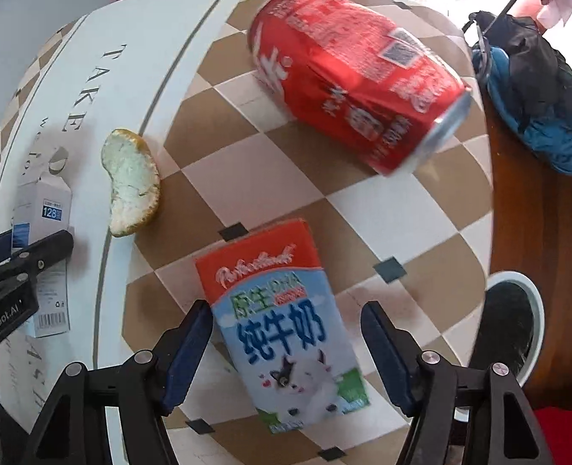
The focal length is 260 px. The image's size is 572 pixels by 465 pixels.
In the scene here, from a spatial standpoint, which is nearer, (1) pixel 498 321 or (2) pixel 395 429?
(2) pixel 395 429

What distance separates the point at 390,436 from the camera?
0.370ft

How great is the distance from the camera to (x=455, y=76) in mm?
77

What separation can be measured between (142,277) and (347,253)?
0.112 metres

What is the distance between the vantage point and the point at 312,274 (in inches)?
3.91

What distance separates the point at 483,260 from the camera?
12.3cm

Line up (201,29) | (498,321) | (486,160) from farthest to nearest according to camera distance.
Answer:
(498,321)
(201,29)
(486,160)

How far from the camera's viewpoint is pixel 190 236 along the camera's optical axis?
13.1cm

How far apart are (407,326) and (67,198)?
0.229 m

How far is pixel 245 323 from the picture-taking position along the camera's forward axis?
0.098 metres

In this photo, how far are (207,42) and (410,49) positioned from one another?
144mm

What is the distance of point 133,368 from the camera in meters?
0.062

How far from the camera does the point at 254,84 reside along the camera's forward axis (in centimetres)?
14.1

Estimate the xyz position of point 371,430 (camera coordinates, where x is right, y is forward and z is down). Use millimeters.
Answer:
(50, 114, 115)

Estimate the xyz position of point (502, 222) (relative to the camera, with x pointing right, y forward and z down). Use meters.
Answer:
(0.609, 0.546, -0.032)

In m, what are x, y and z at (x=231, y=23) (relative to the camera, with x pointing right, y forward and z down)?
(-0.042, 0.150, -0.162)

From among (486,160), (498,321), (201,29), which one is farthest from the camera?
(498,321)

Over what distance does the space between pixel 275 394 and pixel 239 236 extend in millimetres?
77

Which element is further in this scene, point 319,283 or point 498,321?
point 498,321

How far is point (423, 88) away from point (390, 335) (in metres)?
0.092

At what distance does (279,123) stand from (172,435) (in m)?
0.203

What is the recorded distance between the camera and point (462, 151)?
0.131 metres
